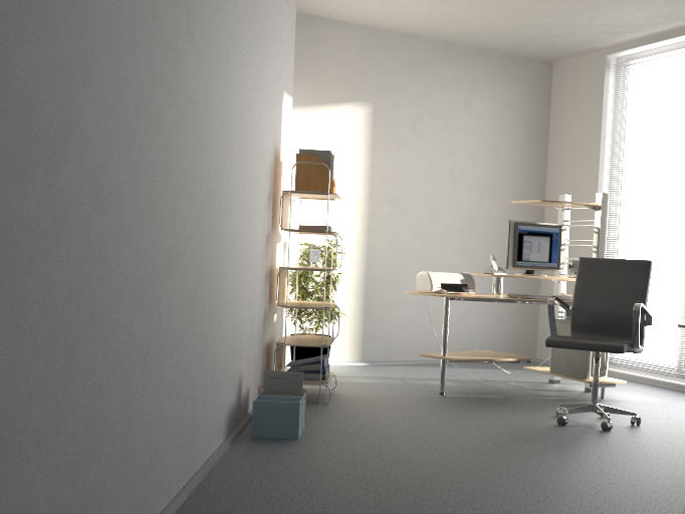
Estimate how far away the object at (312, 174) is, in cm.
599.0
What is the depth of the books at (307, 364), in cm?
611.2
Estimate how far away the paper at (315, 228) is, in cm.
617.1
